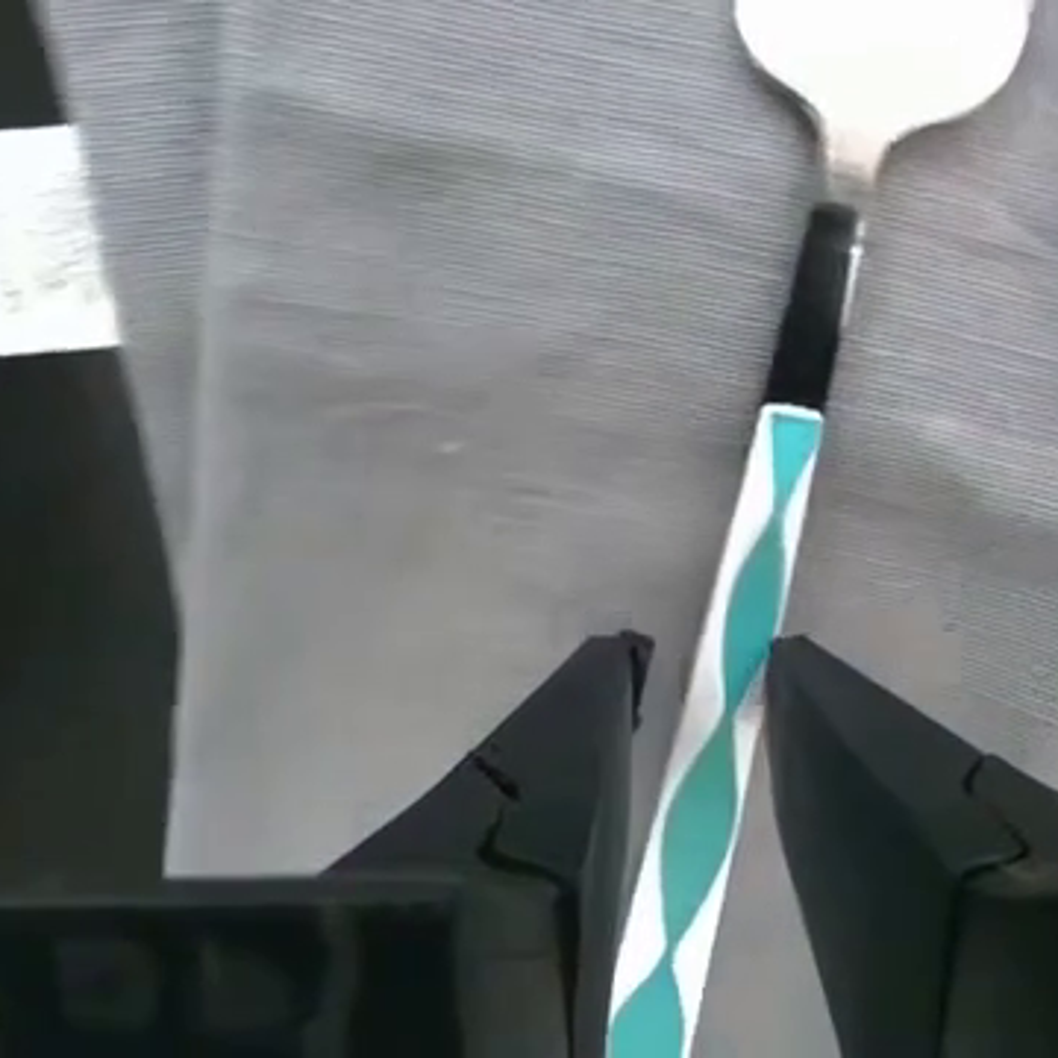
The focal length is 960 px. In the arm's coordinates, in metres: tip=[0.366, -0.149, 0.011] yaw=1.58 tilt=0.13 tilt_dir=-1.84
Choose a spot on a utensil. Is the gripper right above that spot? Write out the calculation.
Utensil: pixel (727, 662)
Spot straight below the gripper: (725, 656)
Gap right in the picture ≈ 0.001 m
Gap up in the picture ≈ 0.000 m
Picture right, in the arm's axes = (cos(yaw), sin(yaw)) = (cos(1.58), sin(1.58)) = (-0.009, 1.000)
Picture up, in the arm's axes = (-sin(yaw), cos(yaw)) = (-1.000, -0.009)
Move = gap right · picture right + gap up · picture up = 0.001 · (-0.009, 1.000) + 0.000 · (-1.000, -0.009) = (0.000, 0.001) m
New position = tip + move = (0.366, -0.149) + (0.000, 0.001) = (0.366, -0.148) m
Distance to move = √(0.000² + 0.001²) = 0.001 m
Lined up (within 0.02 m)? 0.001 < 0.02, so yes
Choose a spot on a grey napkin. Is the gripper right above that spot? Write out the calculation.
Grey napkin: pixel (430, 442)
Spot straight below the gripper: (725, 656)
Gap right in the picture ≈ -0.038 m
Gap up in the picture ≈ 0.024 m
Picture right, in the arm's axes = (cos(yaw), sin(yaw)) = (cos(1.58), sin(1.58)) = (-0.009, 1.000)
Picture up, in the arm's axes = (-sin(yaw), cos(yaw)) = (-1.000, -0.009)
Move = gap right · picture right + gap up · picture up = -0.038 · (-0.009, 1.000) + 0.024 · (-1.000, -0.009) = (-0.024, -0.038) m
New position = tip + move = (0.366, -0.149) + (-0.024, -0.038) = (0.342, -0.187) m
Distance to move = √((-0.024)² + (-0.038)²) = 0.045 m
Lined up (within 0.02 m)? 0.045 ≥ 0.02, so no
